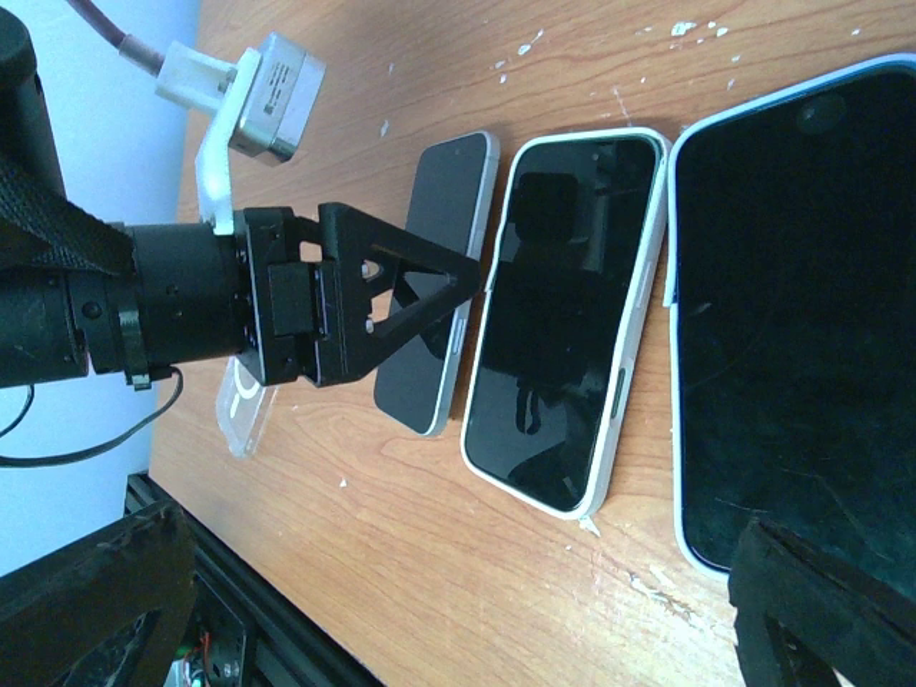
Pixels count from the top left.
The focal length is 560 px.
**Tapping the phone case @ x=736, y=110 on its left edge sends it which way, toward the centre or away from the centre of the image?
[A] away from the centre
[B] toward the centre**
A

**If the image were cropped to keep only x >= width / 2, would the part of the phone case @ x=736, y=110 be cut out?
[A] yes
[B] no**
B

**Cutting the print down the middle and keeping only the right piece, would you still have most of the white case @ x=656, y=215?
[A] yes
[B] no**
A

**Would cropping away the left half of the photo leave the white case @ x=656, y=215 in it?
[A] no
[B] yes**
B

